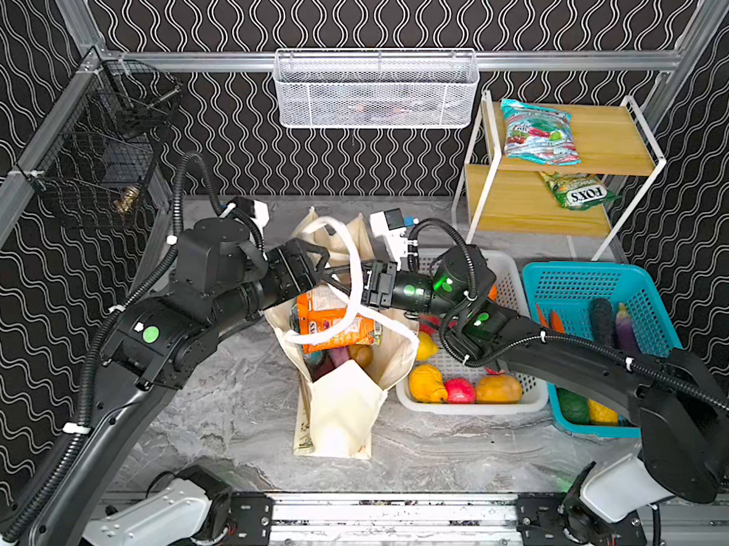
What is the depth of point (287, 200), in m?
1.245
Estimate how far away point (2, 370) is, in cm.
70.3
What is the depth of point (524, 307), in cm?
90.2
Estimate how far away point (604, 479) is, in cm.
59.9
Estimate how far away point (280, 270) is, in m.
0.560
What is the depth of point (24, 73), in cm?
75.2
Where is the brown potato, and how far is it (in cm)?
(363, 353), 85.7 cm
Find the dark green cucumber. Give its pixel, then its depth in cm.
(601, 308), 97.6 cm
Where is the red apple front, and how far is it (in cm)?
(459, 390), 83.2 cm
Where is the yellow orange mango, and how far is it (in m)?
(490, 388), 0.843 m
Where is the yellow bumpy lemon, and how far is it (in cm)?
(426, 385), 84.5 cm
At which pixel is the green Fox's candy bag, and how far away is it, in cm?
(577, 191), 97.8 cm
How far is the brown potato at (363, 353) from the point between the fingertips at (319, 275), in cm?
26.1
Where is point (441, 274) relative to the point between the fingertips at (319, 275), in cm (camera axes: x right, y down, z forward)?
16.0, -0.6, -7.9
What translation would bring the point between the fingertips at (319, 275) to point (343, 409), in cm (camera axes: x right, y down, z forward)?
3.1, 22.7, 9.8
